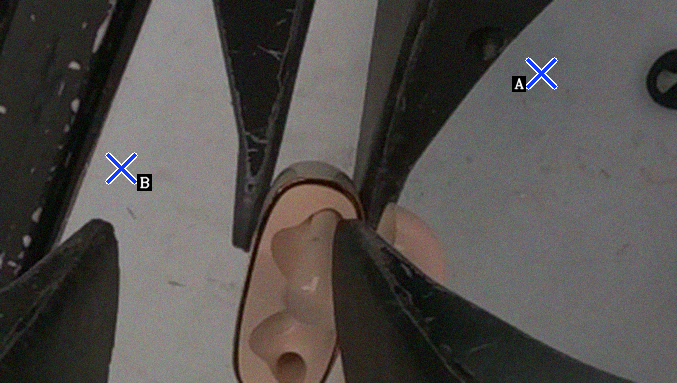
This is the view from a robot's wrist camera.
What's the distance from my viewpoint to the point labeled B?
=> 0.347 meters
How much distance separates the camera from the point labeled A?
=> 0.363 meters
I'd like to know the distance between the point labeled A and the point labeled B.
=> 0.193 meters
